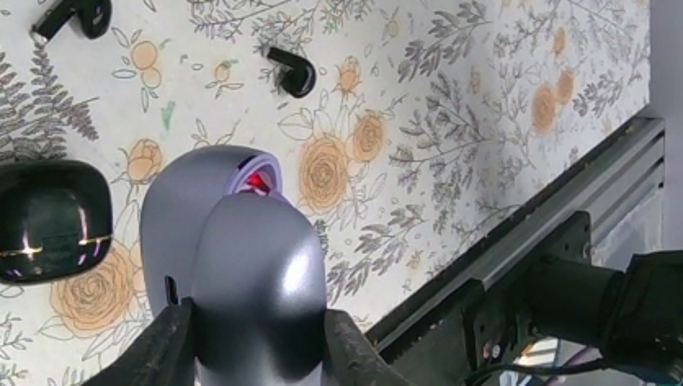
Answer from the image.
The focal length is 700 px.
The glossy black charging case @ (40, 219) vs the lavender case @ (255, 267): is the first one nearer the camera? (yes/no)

no

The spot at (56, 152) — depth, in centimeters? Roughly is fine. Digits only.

26

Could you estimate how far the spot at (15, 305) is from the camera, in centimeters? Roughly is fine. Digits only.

26

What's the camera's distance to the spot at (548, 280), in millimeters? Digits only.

562

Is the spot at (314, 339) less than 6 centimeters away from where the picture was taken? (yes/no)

no

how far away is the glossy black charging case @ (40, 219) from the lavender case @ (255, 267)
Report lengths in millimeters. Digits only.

138

